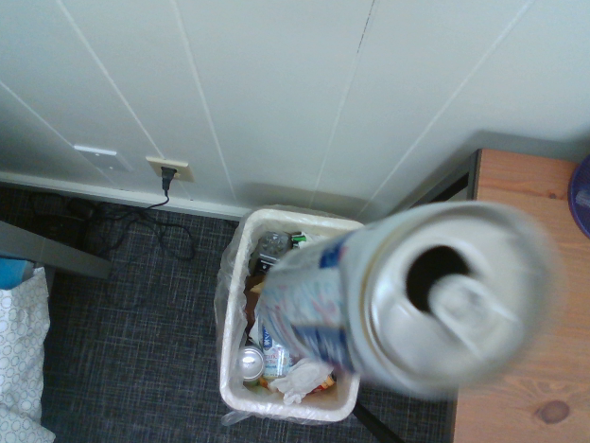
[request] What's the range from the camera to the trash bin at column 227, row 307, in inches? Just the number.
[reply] 36.9
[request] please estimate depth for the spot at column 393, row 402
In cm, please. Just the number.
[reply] 134.4
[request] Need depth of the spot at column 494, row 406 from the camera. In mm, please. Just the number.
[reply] 561
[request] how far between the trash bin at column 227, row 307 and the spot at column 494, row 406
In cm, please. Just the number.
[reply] 48.5
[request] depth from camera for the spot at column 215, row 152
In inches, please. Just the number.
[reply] 34.9
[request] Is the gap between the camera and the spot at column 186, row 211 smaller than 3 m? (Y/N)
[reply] Y
